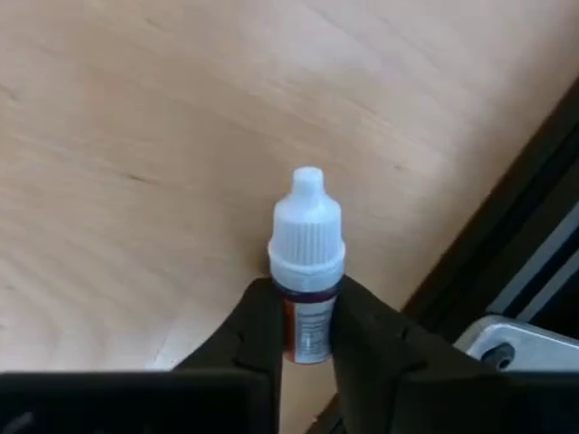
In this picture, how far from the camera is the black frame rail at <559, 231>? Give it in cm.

10.3 centimeters

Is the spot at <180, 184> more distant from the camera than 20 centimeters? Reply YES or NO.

NO

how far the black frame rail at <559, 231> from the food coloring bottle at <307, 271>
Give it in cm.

6.6 centimeters

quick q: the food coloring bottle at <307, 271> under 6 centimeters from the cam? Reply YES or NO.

NO

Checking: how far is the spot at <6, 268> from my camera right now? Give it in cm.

8.0 centimeters

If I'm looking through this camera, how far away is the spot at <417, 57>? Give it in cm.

8.3 centimeters

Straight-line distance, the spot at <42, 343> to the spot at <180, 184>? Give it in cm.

5.2 centimeters

